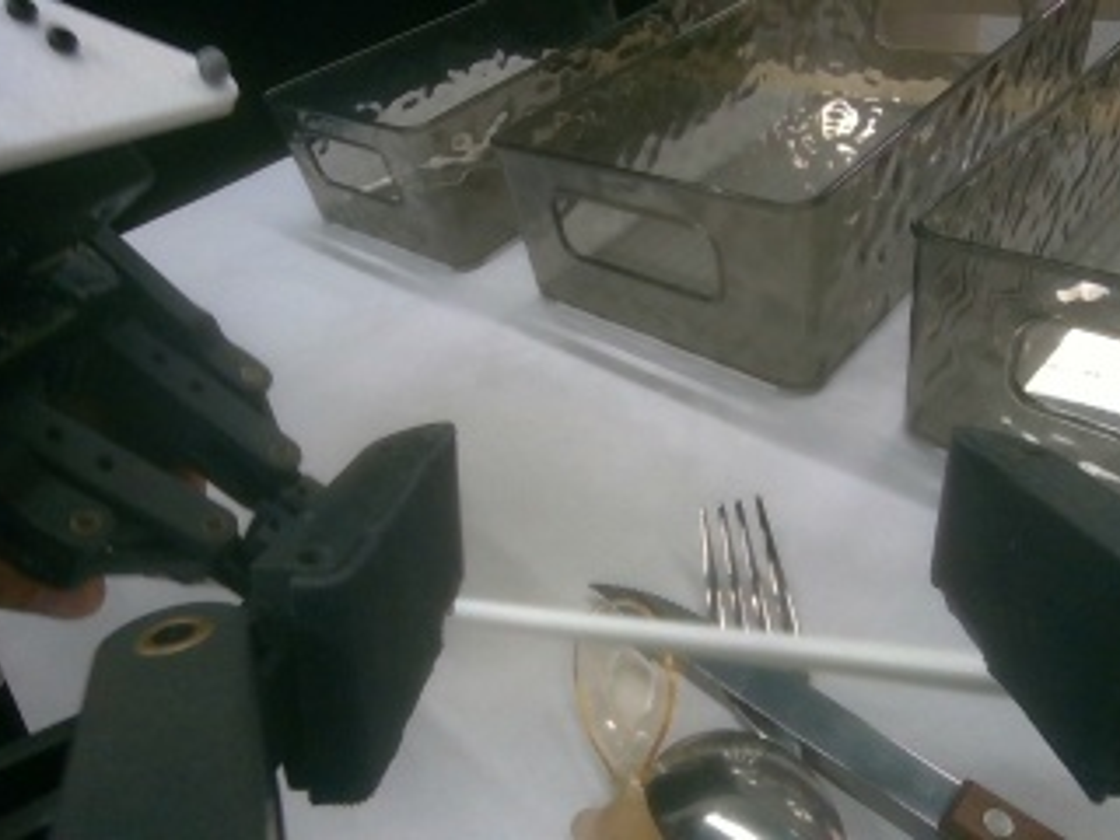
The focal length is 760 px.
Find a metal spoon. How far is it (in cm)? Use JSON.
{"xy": [729, 789], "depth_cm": 17.2}
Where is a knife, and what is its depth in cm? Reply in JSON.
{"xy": [936, 806], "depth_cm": 16.3}
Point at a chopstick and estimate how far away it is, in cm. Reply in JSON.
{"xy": [946, 670], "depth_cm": 19.2}
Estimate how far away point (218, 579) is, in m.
0.16
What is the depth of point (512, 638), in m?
0.22
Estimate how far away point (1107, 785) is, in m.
0.07
